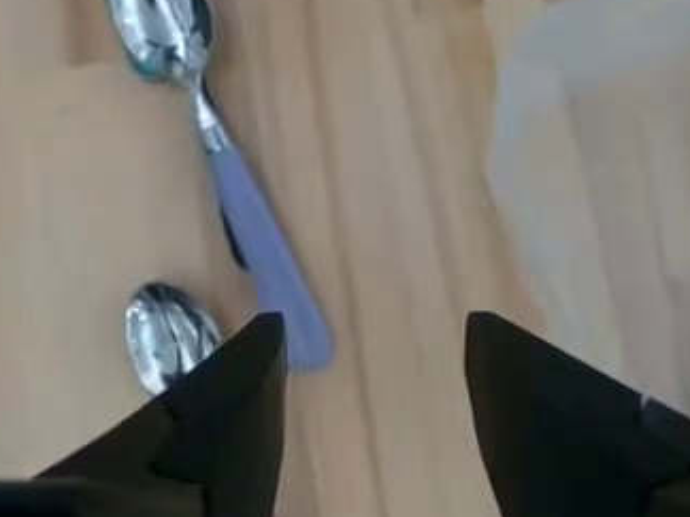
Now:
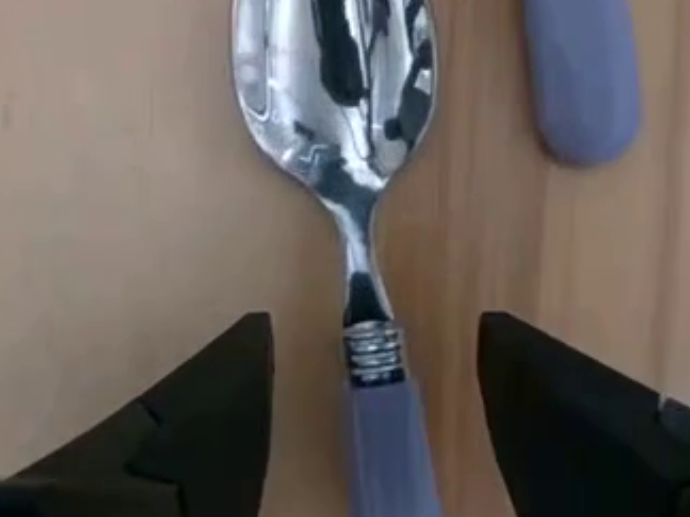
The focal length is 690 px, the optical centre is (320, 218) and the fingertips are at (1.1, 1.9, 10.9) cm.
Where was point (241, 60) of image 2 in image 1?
[133, 353]
